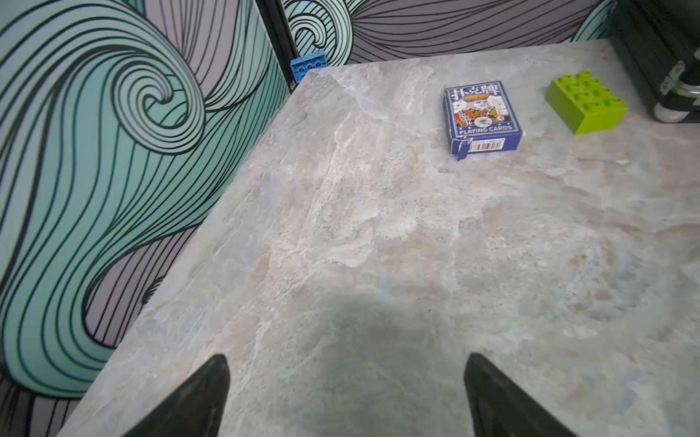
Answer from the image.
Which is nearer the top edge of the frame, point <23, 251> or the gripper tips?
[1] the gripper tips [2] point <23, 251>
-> 2
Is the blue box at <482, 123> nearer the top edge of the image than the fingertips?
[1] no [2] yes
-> 2
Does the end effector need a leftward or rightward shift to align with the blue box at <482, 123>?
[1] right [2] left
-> 1
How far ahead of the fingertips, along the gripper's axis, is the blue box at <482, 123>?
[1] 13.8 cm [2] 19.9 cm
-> 2
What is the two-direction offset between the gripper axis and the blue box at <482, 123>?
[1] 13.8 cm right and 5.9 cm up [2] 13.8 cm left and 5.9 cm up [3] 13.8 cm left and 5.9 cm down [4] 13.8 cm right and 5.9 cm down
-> 1
